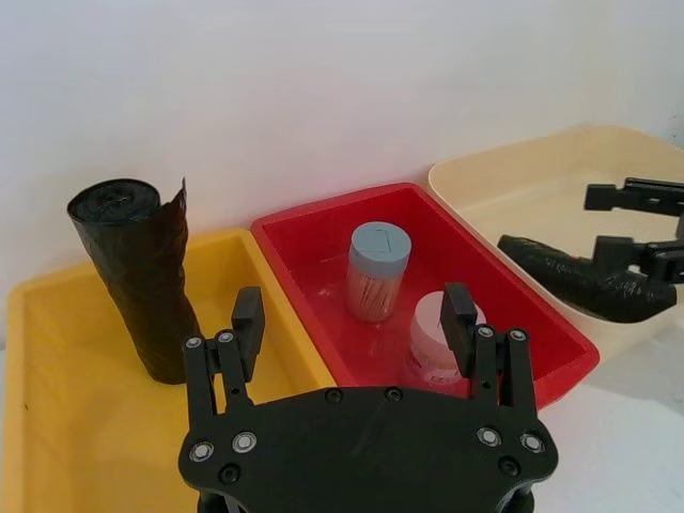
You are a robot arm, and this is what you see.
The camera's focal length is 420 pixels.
Give the depth of the roll at pixel (140, 273) relative to the camera.
247 mm

When you look at this picture and think about how far things are from the camera, which would you say is nearer, pixel (438, 289) or pixel (386, 35)?
Pixel (386, 35)

Tell me: pixel (17, 313) or pixel (345, 358), which is nearer the camera?
Pixel (17, 313)

Estimate the distance from the camera to pixel (231, 15).
281 mm

Next, the distance between the roll at pixel (140, 273) and pixel (386, 35).
264 mm

What's the camera depth reading for pixel (294, 262)?
424 mm

